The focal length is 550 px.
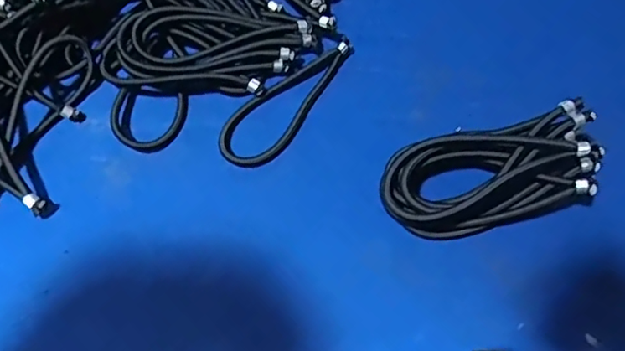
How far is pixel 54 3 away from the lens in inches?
21.09

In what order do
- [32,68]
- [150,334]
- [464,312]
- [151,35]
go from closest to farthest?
1. [150,334]
2. [464,312]
3. [32,68]
4. [151,35]

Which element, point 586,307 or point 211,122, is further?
point 211,122

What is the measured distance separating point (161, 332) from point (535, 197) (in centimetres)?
32.5

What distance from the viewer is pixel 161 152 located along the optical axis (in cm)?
49.8

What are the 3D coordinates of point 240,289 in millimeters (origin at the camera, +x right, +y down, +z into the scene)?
(-57, 90, 429)

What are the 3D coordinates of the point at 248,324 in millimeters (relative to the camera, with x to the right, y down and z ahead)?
(-49, 114, 418)

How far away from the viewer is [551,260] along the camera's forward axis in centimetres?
46.4

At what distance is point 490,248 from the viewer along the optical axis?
464 millimetres

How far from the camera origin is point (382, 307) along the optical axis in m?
0.449

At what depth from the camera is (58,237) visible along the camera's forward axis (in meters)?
0.459

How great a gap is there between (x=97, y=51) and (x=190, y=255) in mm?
241

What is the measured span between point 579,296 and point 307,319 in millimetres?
218

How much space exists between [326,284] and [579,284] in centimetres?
20.4

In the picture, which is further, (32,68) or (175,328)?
(32,68)

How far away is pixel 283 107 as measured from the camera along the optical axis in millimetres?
541

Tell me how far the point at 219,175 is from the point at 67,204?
13.7cm

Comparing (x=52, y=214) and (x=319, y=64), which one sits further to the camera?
(x=319, y=64)

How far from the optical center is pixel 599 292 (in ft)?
1.497

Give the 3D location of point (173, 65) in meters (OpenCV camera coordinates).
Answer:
(-0.137, -0.109, 0.536)

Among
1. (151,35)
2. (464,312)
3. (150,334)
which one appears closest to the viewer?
(150,334)

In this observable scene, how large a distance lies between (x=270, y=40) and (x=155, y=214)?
209 millimetres

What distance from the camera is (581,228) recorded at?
0.487m
